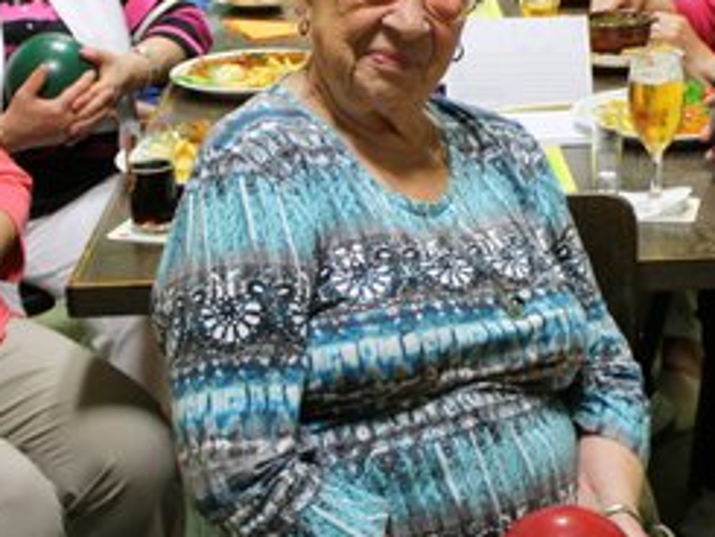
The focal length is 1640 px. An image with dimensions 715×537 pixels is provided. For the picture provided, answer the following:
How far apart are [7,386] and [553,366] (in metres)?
0.83

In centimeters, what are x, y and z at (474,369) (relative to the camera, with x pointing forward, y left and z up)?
(172, -12, -11)

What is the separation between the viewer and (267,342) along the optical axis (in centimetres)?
159

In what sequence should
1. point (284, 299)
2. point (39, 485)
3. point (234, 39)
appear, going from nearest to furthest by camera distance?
point (284, 299), point (39, 485), point (234, 39)

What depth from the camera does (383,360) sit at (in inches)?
65.2

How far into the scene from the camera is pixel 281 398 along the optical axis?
1592 mm

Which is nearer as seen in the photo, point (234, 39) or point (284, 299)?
point (284, 299)

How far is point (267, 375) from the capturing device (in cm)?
159

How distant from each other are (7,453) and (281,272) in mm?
614

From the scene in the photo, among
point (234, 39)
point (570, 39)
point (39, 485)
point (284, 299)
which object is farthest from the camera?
point (234, 39)

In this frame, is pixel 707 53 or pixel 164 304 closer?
pixel 164 304

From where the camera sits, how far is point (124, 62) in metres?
2.73

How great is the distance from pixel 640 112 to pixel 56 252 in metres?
1.07

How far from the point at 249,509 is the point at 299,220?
287 mm

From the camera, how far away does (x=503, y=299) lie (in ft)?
5.66

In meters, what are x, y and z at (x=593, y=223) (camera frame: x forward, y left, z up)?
(1.92, -0.28, 0.05)

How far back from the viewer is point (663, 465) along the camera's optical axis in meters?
3.11

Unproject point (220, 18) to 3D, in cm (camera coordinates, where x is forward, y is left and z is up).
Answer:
(329, 27, 50)

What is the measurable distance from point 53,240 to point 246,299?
122 centimetres

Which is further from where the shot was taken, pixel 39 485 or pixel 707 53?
pixel 707 53

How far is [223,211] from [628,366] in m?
0.55

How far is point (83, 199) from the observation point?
111 inches

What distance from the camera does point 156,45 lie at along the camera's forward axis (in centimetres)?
290
